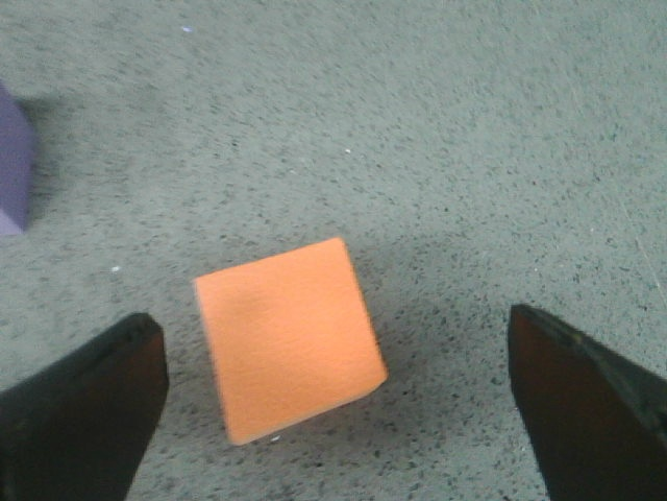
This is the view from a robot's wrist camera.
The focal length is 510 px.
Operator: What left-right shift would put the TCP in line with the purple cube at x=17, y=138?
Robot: left by 148 mm
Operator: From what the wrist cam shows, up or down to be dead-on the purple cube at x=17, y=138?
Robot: up
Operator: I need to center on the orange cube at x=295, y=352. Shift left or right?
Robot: left
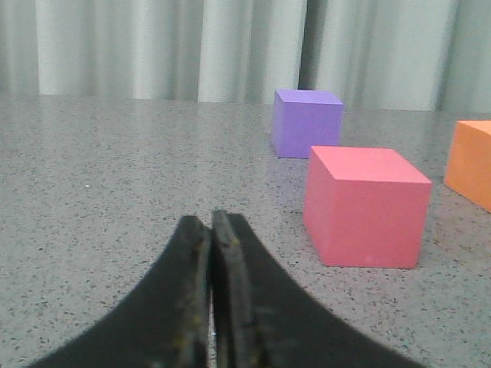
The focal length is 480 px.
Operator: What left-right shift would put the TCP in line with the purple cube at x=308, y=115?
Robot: right by 103 mm
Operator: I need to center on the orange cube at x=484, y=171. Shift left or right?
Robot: right
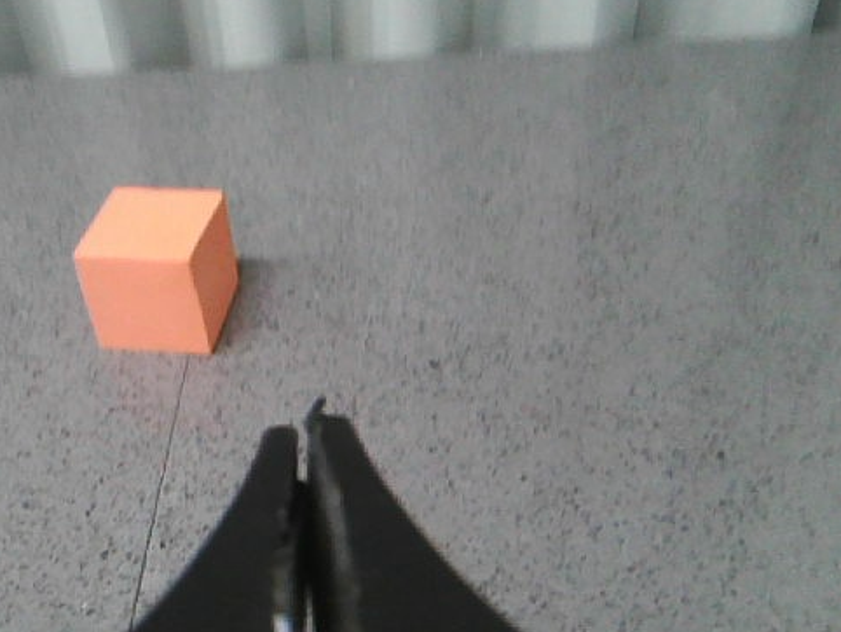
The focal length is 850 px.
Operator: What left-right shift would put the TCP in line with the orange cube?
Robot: left by 68 mm
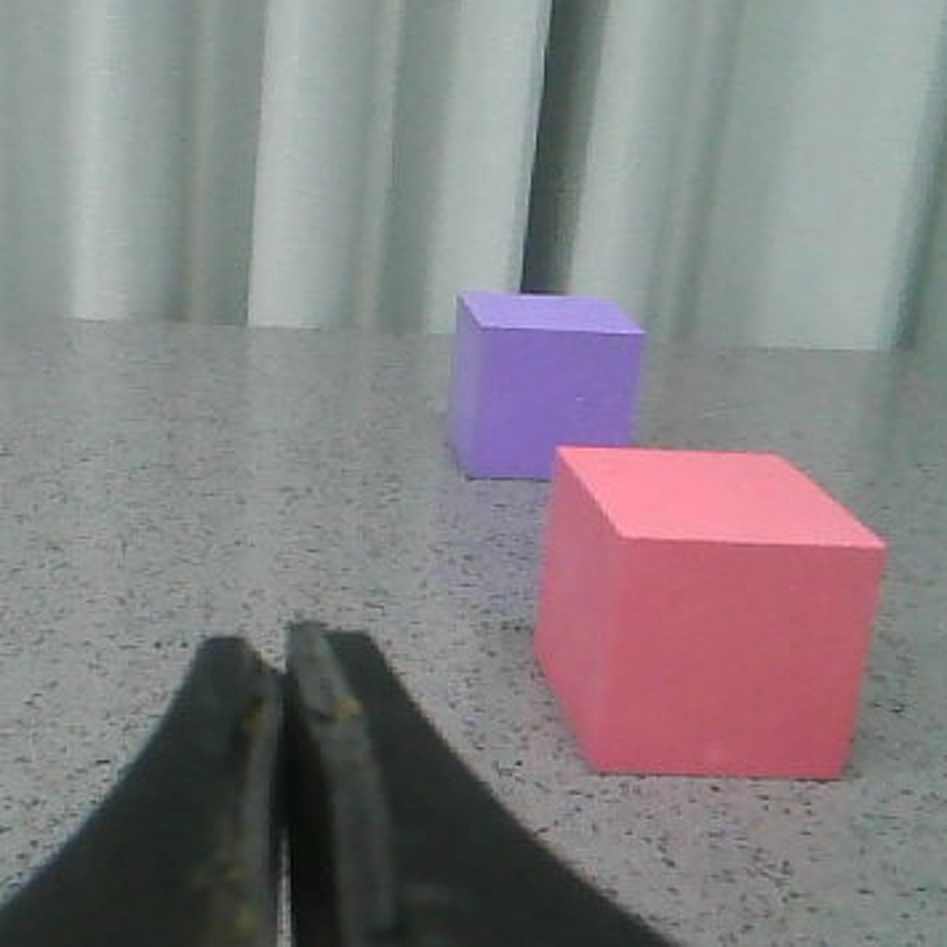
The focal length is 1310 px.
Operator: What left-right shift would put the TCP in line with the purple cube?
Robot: right by 103 mm
